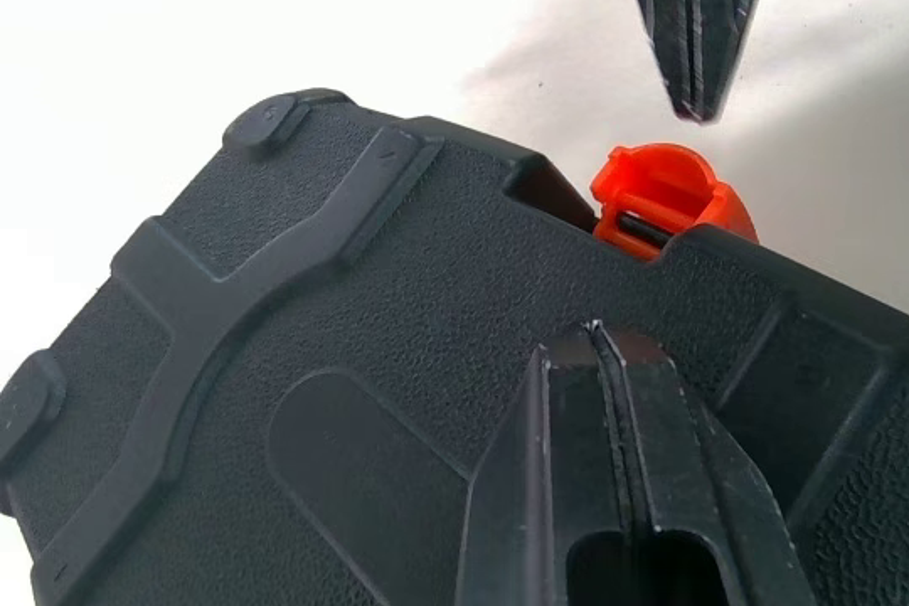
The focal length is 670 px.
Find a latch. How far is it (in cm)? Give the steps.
Location: (670, 207)
Edge pixels: (600, 207), (736, 193)
Span in pixels = √((736 − 600)² + (207 − 193)²) = 137 px
Real span ≈ 2.4 cm
Distance = focal length × real span / span in pixels = 670 × 2.4 / 137 = 11.7 cm
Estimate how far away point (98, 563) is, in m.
0.130
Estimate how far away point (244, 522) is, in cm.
11.9
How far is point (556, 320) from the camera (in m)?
0.109
